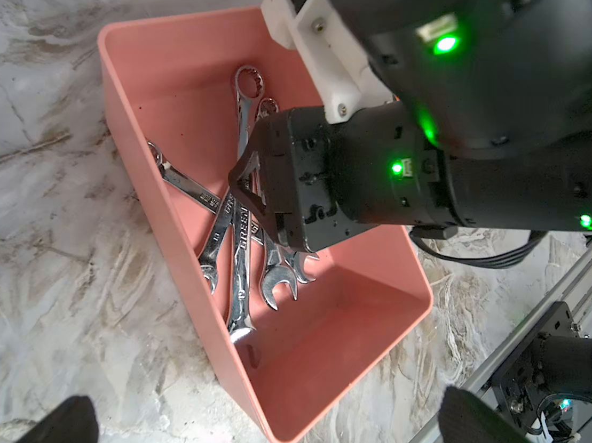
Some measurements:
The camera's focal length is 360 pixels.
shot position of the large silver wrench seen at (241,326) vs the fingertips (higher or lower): Higher
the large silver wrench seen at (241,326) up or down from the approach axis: Down
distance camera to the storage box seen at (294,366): 26.3 centimetres
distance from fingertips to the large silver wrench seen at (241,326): 17.8 centimetres
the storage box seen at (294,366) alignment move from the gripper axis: Right: 1.8 centimetres / down: 12.8 centimetres
